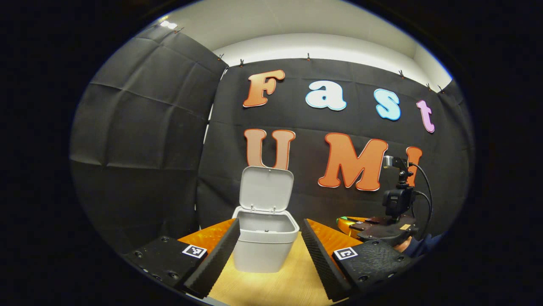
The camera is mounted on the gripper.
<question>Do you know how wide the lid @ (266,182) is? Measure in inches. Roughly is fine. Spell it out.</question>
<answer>Eight inches.</answer>
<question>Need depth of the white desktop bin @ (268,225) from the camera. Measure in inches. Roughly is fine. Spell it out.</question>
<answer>Twenty-two inches.</answer>
